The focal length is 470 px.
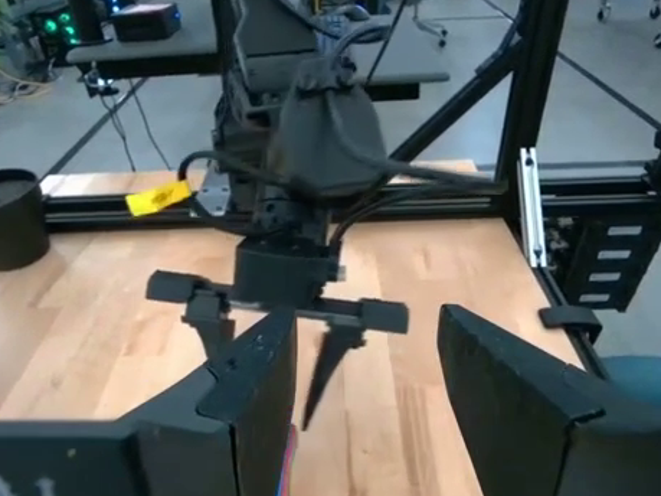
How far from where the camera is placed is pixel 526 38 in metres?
0.53

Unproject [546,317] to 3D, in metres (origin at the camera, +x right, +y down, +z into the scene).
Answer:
(0.232, 0.075, 0.504)

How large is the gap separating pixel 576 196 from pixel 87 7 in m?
1.00

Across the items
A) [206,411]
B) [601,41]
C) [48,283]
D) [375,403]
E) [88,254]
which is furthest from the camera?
[601,41]

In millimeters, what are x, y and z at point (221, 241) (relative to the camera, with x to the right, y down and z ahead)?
(-153, -9, 649)

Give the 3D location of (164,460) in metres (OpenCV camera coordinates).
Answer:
(-0.015, 0.020, 0.042)

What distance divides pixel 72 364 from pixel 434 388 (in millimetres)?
371

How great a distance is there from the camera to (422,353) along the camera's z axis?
1.569ft

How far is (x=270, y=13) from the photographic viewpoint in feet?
1.12

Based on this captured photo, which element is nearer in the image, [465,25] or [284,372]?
[284,372]

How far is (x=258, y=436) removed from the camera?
7.5 centimetres

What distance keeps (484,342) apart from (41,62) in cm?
580.4

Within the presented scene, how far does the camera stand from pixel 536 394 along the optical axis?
65mm

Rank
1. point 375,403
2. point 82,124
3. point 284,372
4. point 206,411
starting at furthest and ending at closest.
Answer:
point 82,124, point 375,403, point 284,372, point 206,411

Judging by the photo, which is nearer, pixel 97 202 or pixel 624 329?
pixel 97 202

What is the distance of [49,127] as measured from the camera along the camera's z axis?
342.4 centimetres

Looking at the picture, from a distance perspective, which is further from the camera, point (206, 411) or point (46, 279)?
point (46, 279)

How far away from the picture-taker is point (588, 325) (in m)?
0.50

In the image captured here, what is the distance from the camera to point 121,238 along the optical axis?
66.2cm

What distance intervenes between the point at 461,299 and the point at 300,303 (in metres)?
0.31

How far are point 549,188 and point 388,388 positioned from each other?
0.43 meters

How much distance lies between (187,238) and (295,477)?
0.39 m

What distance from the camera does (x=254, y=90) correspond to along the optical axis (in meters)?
0.33
